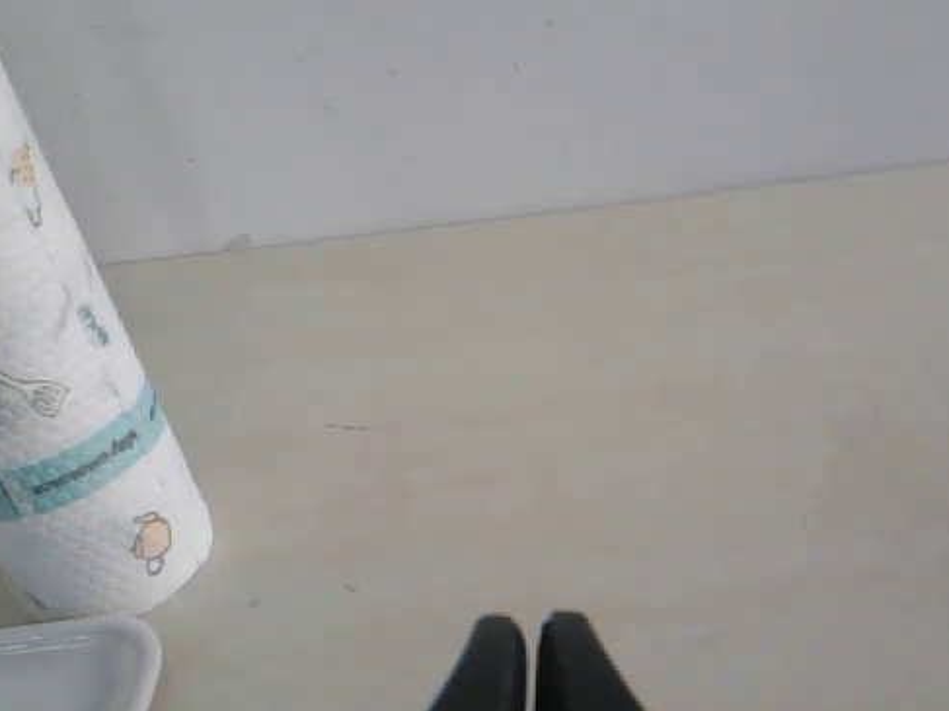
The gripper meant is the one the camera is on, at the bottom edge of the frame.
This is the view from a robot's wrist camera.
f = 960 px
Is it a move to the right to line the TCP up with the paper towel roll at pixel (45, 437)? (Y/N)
N
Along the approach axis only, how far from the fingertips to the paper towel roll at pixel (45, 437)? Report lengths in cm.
22.0
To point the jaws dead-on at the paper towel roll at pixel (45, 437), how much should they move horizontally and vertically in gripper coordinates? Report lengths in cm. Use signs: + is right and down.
(-17.1, 5.1)
